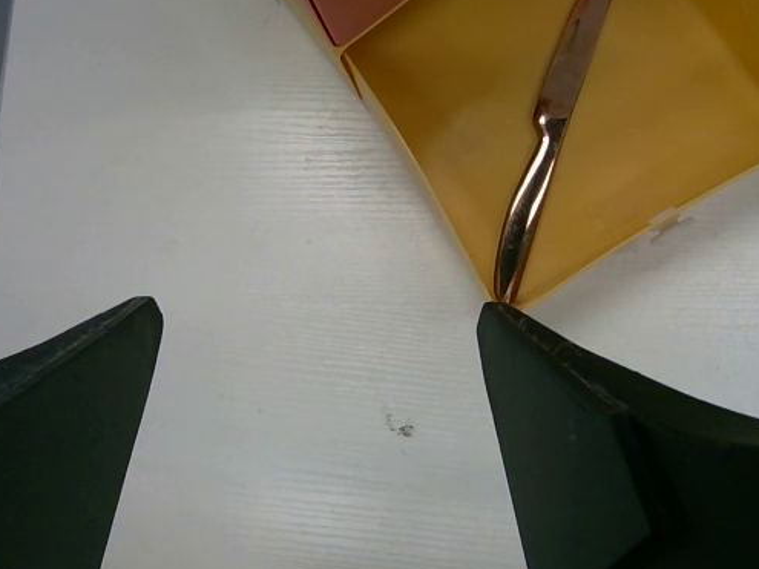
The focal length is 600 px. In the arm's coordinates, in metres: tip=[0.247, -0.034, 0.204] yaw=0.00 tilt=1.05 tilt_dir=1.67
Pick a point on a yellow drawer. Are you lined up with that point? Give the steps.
Yellow drawer: pixel (730, 66)
Going straight down, the gripper lands at: (389, 327)
Offset right in the picture ~ 0.185 m
Offset up in the picture ~ 0.137 m
Picture right, in the arm's axes = (cos(yaw), sin(yaw)) = (cos(0.00), sin(0.00)) = (1.000, 0.000)
Picture up, in the arm's axes = (-sin(yaw), cos(yaw)) = (0.000, 1.000)
Move = offset right * picture right + offset up * picture up = 0.185 * (1.000, 0.000) + 0.137 * (0.000, 1.000) = (0.185, 0.137) m
Target = tip + move = (0.247, -0.034) + (0.185, 0.137) = (0.432, 0.103) m
Length of the move = sqrt(0.185**2 + 0.137**2) = 0.230 m
Lined up (within 0.02 m)? 0.230 >= 0.02, so no
